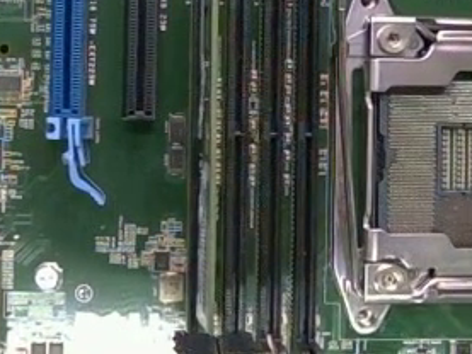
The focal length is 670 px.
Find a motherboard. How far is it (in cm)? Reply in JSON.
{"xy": [290, 21], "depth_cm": 20.0}
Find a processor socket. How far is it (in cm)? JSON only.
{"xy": [467, 199], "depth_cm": 20.0}
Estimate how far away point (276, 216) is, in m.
0.20
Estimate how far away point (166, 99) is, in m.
0.20
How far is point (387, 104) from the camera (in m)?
0.20
